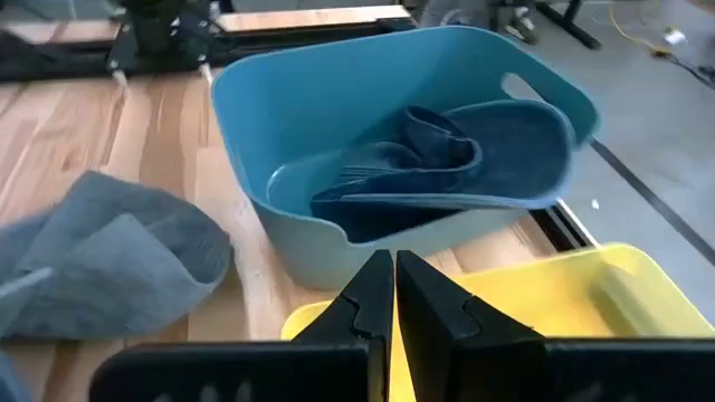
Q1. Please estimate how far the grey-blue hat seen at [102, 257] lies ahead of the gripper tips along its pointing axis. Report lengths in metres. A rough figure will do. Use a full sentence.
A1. The along-axis distance from the fingertips to the grey-blue hat seen at [102, 257] works out to 0.08 m.

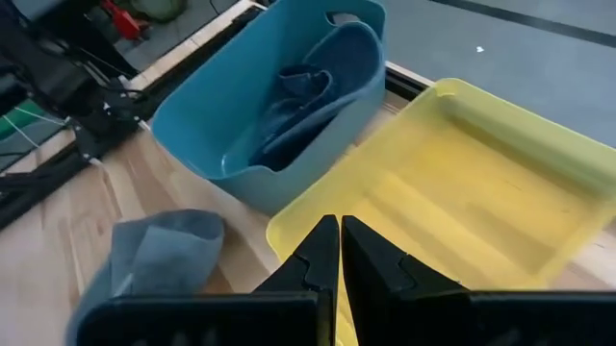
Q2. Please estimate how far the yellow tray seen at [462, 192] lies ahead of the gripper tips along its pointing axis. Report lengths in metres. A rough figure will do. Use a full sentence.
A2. The along-axis distance from the fingertips to the yellow tray seen at [462, 192] works out to 0.20 m.

